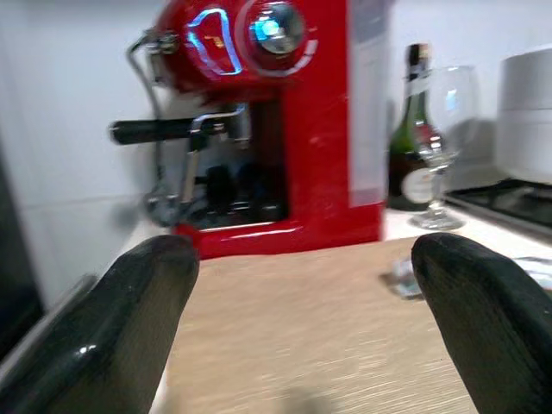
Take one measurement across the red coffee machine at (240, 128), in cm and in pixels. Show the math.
Real size ~ 31.1 cm
Opposite edges: (111, 128), (385, 128)
Size in pixels = 385 - 111 = 274 px
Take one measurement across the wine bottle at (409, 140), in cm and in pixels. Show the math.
Real size ~ 23.8 cm
Opposite edges: (409, 47), (409, 210)
Size in pixels = 210 - 47 = 163 px
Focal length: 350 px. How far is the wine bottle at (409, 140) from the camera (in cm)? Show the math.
Depth = focal length * real size / size in pixels = 350 * 23.8 / 163 = 51.1 cm
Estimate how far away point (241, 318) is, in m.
0.273
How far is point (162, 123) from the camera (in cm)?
41.2
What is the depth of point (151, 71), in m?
0.378
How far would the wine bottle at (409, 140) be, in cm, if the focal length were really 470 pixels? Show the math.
Depth = focal length * real size / size in pixels = 470 * 23.8 / 163 = 68.6 cm
